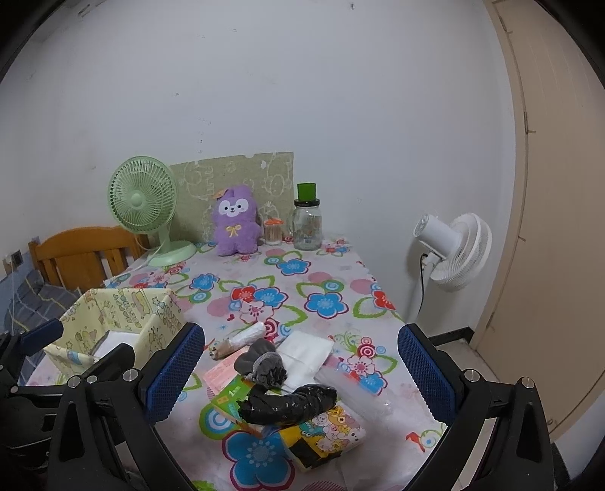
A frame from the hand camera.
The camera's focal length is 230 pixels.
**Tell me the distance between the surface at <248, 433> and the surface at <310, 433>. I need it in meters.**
roughly 0.075 meters

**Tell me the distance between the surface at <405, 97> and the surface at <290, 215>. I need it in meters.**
roughly 0.627 meters

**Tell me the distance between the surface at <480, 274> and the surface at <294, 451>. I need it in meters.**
roughly 1.256 meters

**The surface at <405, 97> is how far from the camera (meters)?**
roughly 0.632 meters

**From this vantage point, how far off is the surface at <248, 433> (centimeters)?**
roughly 20.4 centimeters

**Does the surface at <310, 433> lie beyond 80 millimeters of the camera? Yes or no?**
yes

